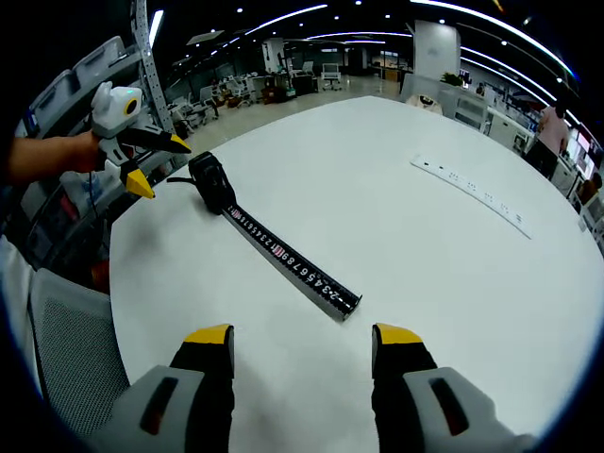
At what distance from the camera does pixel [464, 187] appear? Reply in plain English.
Maybe 28.7 cm.

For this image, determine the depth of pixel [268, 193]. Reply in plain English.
Its depth is about 31.1 cm.

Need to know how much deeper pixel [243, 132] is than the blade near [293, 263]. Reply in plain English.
Around 242.4 cm, I think.

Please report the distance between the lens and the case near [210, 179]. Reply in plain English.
About 25.8 cm.

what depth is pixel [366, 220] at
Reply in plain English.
Maybe 25.4 cm.

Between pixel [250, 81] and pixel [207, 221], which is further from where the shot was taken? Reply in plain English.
Pixel [250, 81], I'd say.

